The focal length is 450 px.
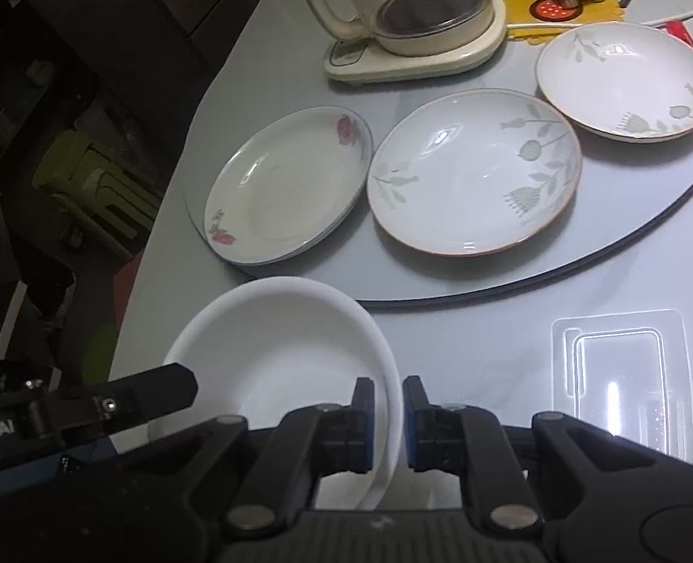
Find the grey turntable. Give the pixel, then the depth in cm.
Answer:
(648,196), 30.4 cm

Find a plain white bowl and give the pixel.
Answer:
[286,342]

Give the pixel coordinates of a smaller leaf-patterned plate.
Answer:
[627,82]

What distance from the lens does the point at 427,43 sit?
1.408ft

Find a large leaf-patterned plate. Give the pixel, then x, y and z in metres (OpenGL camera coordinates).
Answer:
(473, 172), at (0.111, 0.097, -0.380)

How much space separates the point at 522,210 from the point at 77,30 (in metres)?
1.781

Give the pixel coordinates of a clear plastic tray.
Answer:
[618,372]

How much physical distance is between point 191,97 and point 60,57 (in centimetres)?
106.3

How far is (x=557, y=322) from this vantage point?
31.9 cm

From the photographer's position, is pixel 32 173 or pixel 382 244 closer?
pixel 382 244

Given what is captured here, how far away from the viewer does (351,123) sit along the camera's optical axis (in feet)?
1.474

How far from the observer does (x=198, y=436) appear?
88mm

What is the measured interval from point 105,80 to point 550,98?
181.7cm

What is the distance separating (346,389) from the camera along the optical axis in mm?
174

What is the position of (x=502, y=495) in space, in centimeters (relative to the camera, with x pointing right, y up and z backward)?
(2.4, -3.3, -6.1)

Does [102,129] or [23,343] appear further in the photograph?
[102,129]

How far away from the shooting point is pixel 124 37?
1323mm

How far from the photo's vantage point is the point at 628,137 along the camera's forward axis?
0.304 meters

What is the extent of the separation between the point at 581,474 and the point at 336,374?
4.90 inches

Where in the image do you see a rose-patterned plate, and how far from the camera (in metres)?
(286, 185), 0.481 metres

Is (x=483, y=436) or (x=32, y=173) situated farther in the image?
(x=32, y=173)

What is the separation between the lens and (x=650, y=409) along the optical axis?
0.257 metres

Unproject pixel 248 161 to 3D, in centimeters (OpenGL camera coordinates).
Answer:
(-11.6, 14.0, -50.8)
